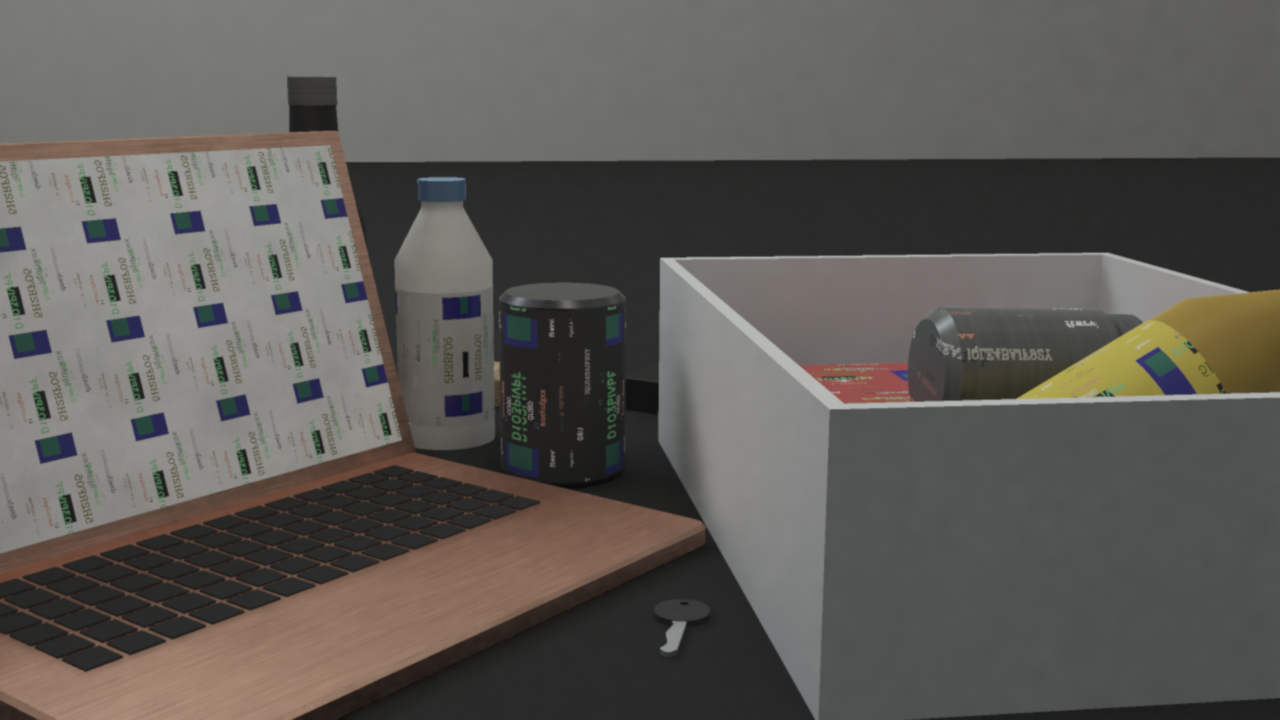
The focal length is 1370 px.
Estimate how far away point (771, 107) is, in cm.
373.5
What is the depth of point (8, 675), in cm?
51.6
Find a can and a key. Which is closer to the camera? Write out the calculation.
Can: at (562, 383), depth ≈ 77.4 cm
Key: at (679, 620), depth ≈ 59.5 cm
Compare the depths: 59.5 < 77.4
Closer: key
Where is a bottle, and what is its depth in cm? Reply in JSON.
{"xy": [445, 323], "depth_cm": 85.4}
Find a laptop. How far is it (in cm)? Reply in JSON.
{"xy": [242, 453], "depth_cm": 72.8}
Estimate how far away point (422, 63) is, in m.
3.542
